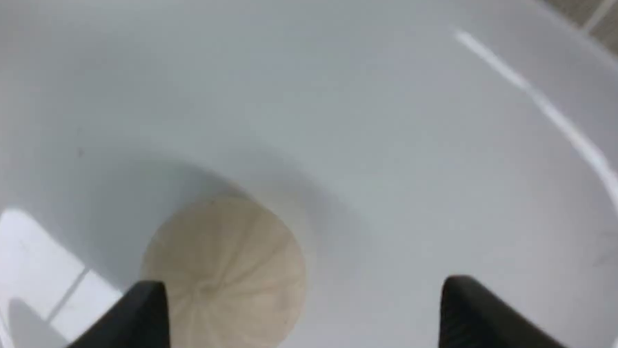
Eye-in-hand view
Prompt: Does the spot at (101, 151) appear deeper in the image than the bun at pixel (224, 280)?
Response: Yes

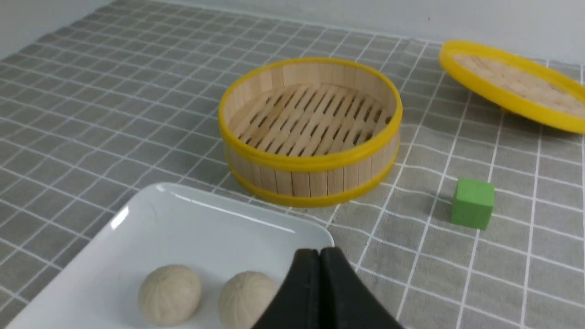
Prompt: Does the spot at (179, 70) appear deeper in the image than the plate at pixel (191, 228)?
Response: Yes

